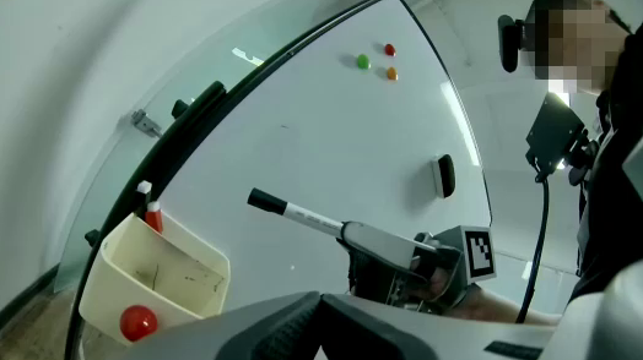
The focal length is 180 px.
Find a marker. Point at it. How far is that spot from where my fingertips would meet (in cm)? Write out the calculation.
Where the fingertips would meet: at (331, 285), depth ≈ 11.0 cm
Marker: at (263, 201), depth ≈ 17.4 cm
Forward = object depth − fingertip depth = 17.4 − 11.0 = 6.4 cm
Right of the fingertips ≈ -6.1 cm
Down from the fingertips ≈ -5.3 cm
Straight-line distance = √(forward² + right² + down²) = √(6.4² + (-6.1)² + (-5.3)²) = 10.3 cm
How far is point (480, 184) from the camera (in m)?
0.65
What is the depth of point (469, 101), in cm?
191.7
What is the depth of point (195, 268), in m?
0.17
